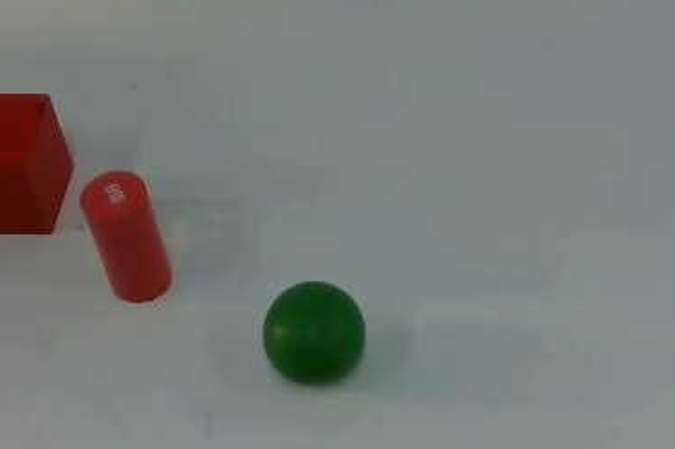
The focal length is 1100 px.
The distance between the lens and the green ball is 0.453 meters.
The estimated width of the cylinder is 0.027 meters.
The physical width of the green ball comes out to 0.042 meters.
